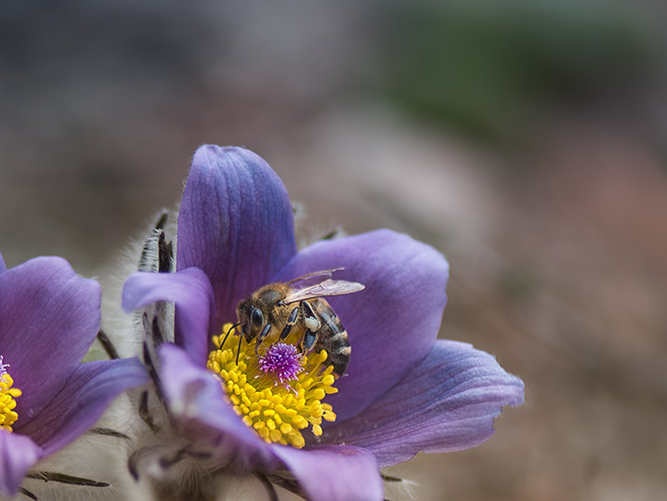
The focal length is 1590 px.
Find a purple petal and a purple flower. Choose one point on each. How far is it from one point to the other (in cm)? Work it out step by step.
Purple petal: at (435, 406), depth ≈ 17.2 cm
Purple flower: at (308, 394), depth ≈ 17.4 cm
Difference in the image plane ≈ 1.4 cm
Depth difference = 17.4 − 17.2 = 0.2 cm
Total distance = √(difference in the image plane² + depth difference²) = √(1.4² + 0.2²) = 1.4 cm
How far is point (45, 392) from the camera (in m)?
0.168
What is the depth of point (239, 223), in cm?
17.2
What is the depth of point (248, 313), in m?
0.172
